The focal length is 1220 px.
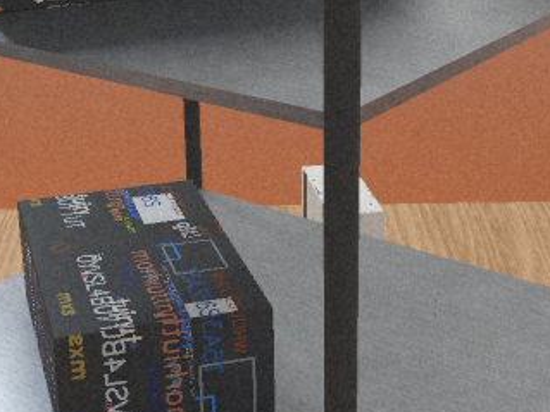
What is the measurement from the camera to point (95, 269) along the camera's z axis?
21.75 inches

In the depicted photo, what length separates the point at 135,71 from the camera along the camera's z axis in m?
0.39

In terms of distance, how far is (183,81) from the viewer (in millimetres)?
375

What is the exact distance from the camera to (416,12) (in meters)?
0.45

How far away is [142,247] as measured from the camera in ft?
1.88

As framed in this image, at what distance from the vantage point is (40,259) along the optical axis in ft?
1.85
